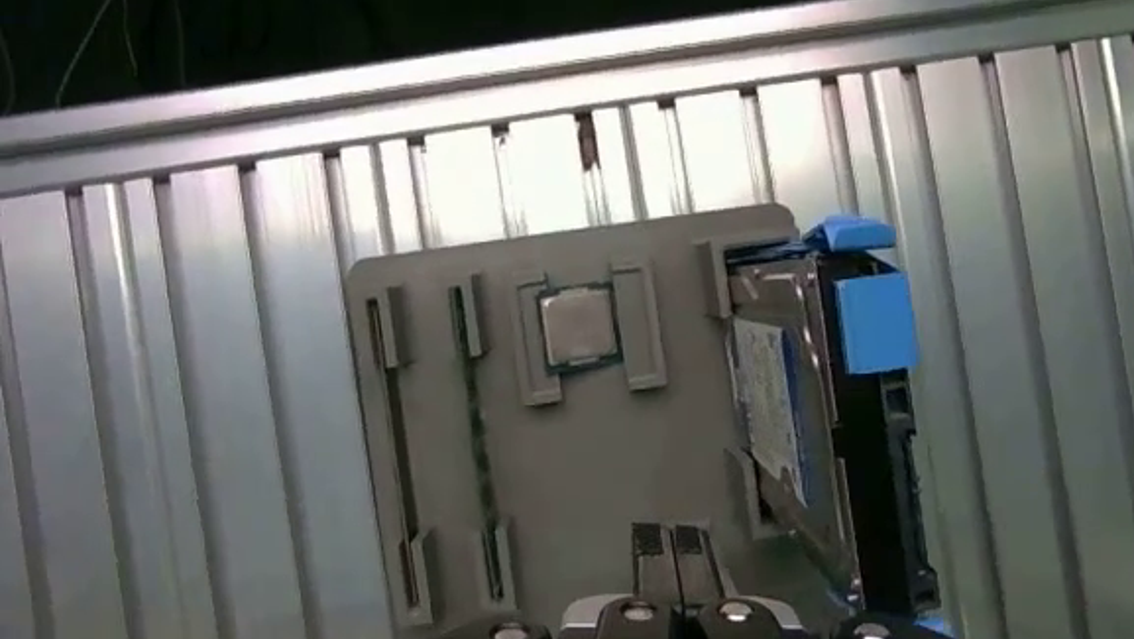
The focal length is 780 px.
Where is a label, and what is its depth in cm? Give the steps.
Location: (761, 350)
Edges: (759, 322), (774, 477)
Size in the image = sqrt((774 - 759)^2 + (477 - 322)^2) = 156 px
Physical size: about 6.1 cm
Depth = focal length * physical size / size in the image = 780 * 6.1 / 156 = 30.5 cm
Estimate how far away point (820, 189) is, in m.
0.374
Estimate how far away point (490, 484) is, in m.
0.353
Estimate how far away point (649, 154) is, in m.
0.371
